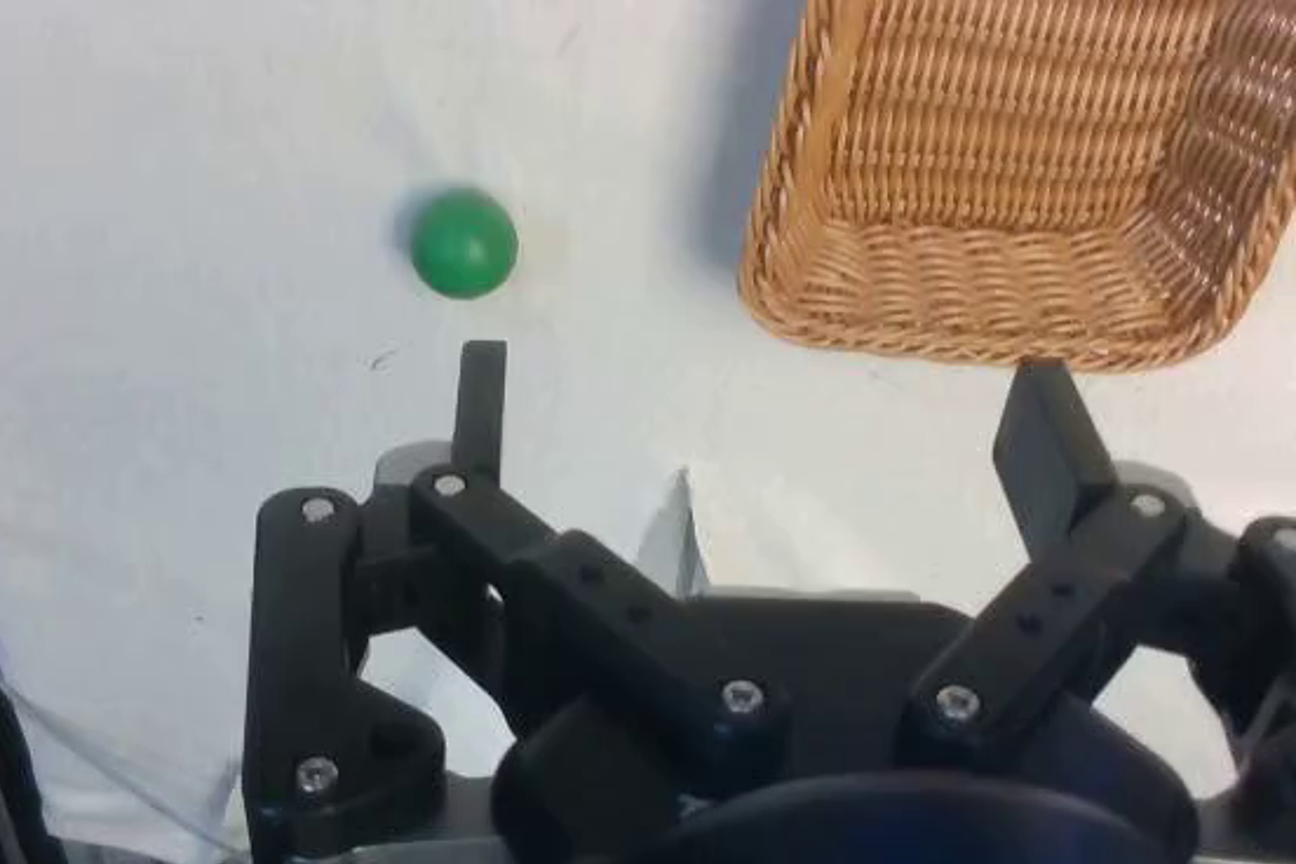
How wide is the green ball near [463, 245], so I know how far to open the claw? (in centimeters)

4.4 cm.

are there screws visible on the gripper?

yes, there are silver screws on its joints.

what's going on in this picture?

a black robot gripper is open over a white surface with a green ball and a woven basket on it.

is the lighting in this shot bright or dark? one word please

bright

